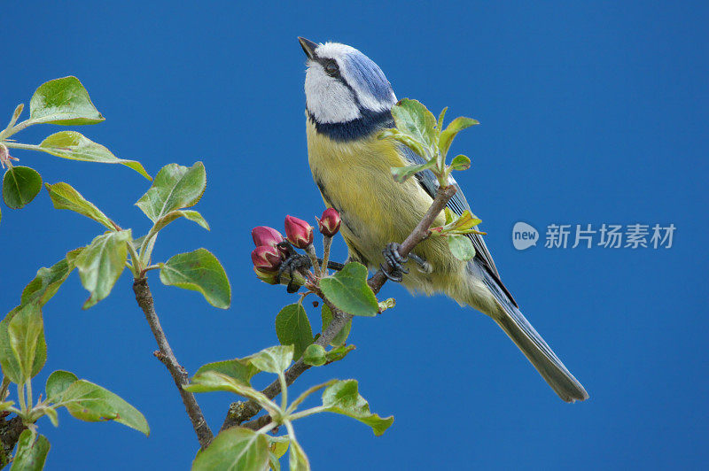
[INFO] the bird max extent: 0.115 metres.
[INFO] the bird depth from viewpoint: 0.239 metres.
